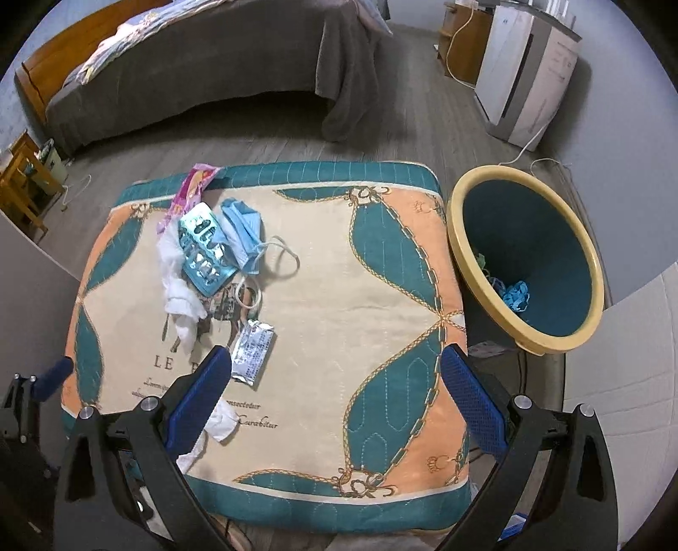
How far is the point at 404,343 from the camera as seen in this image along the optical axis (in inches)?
8.49

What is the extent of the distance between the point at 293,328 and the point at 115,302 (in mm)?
242

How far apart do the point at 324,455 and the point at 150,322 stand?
227mm

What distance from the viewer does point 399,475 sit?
0.533 feet

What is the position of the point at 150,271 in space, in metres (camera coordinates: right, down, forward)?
(-0.229, -0.007, 0.262)

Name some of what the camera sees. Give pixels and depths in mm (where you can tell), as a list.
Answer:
- bed (190, 68)
- silver sachet (254, 352): 215 mm
- crumpled white tissue (220, 421): 189 mm
- wooden cabinet (461, 43)
- white appliance (529, 71)
- teal blister pack (205, 250): 253 mm

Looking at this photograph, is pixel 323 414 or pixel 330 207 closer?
pixel 323 414

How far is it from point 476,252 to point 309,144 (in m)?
0.562

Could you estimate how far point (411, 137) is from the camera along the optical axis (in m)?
0.720

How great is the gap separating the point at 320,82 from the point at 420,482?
776mm

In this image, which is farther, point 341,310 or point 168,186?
point 168,186

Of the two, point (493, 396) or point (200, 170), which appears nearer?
point (493, 396)

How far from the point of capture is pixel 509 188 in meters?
0.299

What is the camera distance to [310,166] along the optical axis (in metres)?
0.307

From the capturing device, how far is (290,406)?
0.200 metres

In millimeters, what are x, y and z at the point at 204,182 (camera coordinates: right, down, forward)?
(-162, -117, 278)

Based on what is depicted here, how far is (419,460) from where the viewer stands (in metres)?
0.169

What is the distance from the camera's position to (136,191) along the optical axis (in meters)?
0.312
